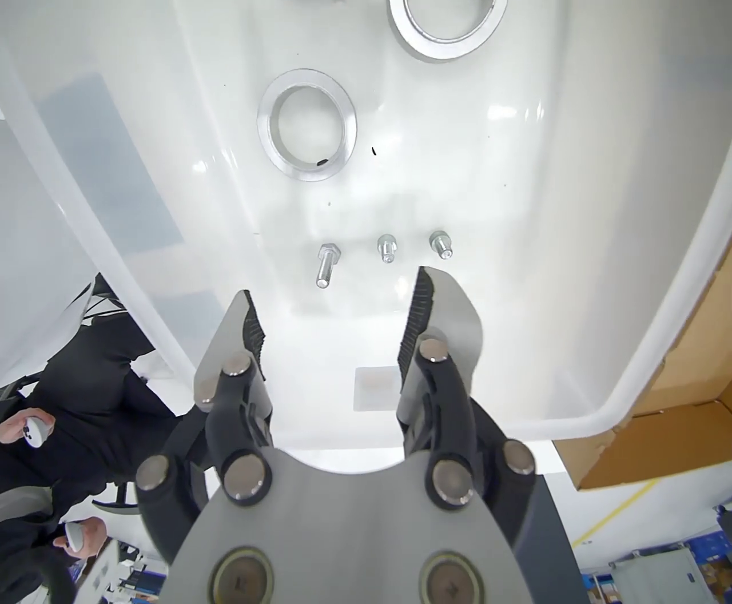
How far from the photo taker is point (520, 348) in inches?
8.91

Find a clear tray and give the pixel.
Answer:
(629, 388)

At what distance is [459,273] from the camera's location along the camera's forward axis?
0.621ft

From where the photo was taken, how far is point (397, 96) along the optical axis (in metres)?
0.13

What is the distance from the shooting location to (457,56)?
4.54 inches

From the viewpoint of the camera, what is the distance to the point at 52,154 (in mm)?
71

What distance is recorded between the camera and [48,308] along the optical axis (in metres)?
0.21

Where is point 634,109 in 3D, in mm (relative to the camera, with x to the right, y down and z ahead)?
(147, -95, 127)

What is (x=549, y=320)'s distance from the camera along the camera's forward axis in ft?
0.68

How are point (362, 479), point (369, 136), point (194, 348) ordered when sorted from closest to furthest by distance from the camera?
point (362, 479) < point (194, 348) < point (369, 136)

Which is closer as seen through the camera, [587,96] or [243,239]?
[587,96]

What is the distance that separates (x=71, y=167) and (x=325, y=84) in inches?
4.27

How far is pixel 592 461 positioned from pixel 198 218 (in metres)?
0.35

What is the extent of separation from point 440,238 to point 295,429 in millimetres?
139

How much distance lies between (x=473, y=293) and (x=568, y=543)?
1.00 metres

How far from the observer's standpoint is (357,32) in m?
0.12

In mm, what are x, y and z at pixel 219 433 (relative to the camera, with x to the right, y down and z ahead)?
(-34, 36, 68)

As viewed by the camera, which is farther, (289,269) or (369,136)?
(289,269)
